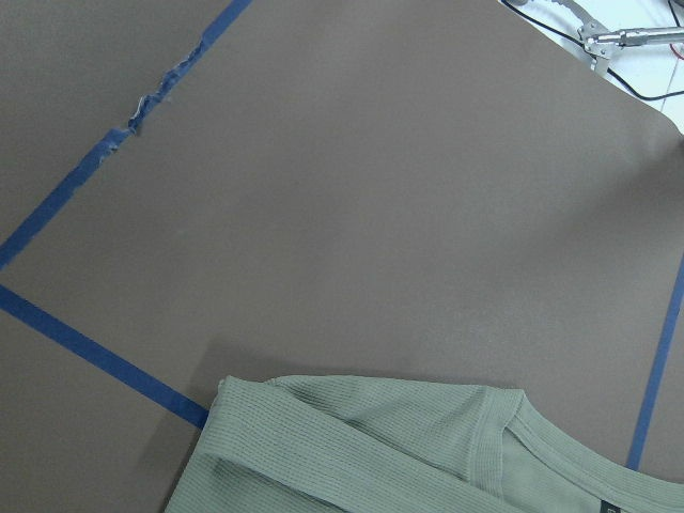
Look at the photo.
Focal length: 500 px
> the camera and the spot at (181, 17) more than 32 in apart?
no
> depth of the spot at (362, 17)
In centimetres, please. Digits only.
38
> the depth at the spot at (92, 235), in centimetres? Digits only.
28
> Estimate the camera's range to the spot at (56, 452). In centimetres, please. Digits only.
24
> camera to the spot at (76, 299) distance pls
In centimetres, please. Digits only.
27
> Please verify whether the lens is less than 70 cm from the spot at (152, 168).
yes
